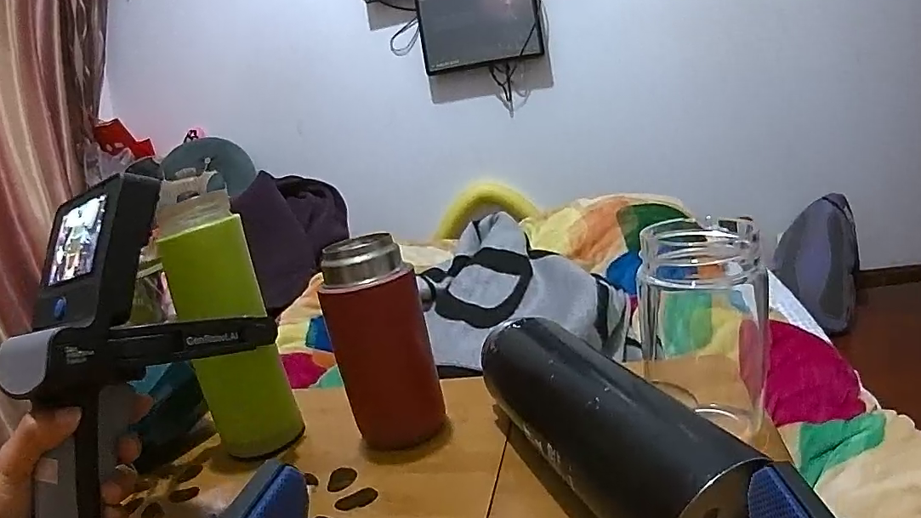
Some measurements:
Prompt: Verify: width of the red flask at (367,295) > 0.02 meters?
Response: Yes

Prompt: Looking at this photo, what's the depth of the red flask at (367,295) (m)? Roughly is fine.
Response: The red flask at (367,295) is at a depth of 0.29 meters.

